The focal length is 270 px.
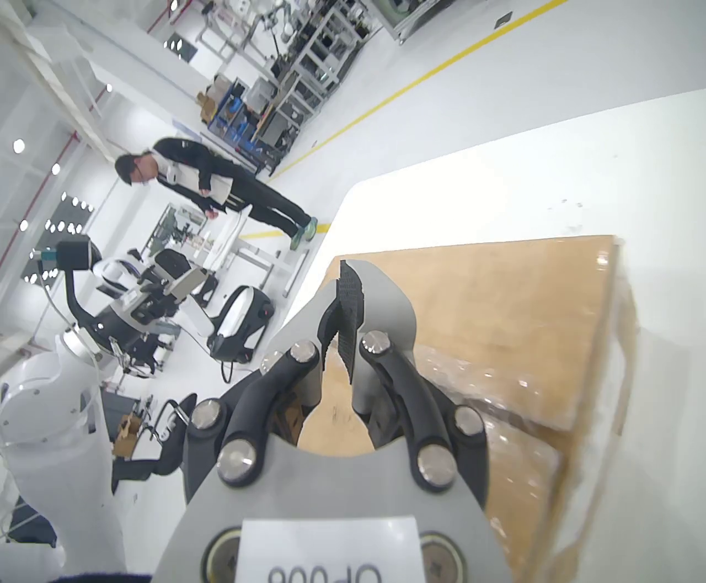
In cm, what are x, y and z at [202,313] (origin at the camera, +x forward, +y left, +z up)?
(202.6, 107.7, -21.9)

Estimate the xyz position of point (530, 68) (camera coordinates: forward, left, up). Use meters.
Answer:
(1.277, -0.991, 1.141)

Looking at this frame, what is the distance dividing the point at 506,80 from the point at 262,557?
202.7 centimetres

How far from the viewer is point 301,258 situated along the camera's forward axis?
93.27 inches

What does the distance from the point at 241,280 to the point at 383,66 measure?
315.5 centimetres

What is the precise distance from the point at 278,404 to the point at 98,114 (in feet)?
24.51

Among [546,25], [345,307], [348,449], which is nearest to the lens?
[345,307]

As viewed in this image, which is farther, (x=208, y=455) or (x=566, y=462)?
(x=566, y=462)

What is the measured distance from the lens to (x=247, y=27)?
4.18m

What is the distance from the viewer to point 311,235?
7.985ft

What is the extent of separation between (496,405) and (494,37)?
8.098 ft

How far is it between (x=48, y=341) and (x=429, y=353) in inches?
16.90

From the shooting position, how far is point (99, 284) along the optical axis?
1.61 metres

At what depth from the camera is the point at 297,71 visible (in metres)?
3.89

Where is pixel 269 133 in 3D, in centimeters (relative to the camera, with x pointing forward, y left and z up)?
(457.9, 129.7, 266.0)

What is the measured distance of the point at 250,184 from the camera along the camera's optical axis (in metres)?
2.06

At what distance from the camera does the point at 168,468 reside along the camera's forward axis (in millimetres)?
1387

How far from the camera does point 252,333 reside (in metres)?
2.10

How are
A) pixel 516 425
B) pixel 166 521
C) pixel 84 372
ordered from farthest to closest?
pixel 166 521 → pixel 84 372 → pixel 516 425

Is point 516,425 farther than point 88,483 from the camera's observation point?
No

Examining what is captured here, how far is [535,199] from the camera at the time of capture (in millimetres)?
360

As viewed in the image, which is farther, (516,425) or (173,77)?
(173,77)

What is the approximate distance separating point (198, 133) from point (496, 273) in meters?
5.58
